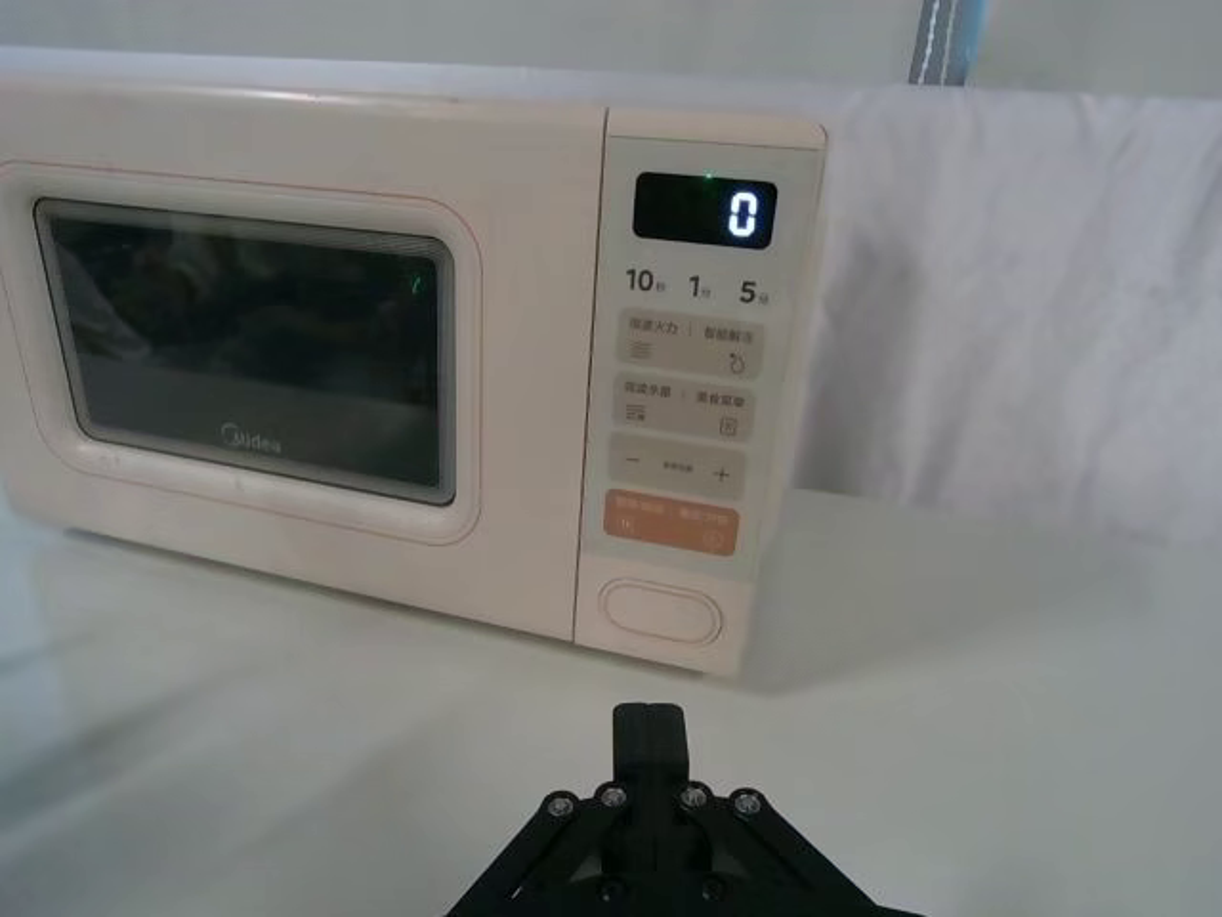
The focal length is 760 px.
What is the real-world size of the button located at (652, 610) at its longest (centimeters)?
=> 5.6 cm
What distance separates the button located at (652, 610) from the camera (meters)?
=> 0.346 m
